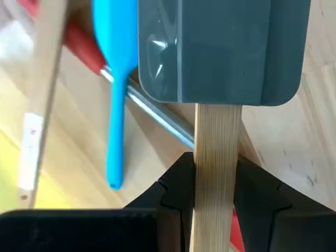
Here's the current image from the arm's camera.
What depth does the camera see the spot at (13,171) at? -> roughly 10.9 inches
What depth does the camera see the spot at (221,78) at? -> roughly 3.1 inches
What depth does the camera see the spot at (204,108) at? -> roughly 3.4 inches
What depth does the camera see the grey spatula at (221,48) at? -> roughly 3.0 inches
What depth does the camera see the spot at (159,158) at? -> roughly 8.9 inches
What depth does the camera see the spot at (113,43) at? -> roughly 6.0 inches
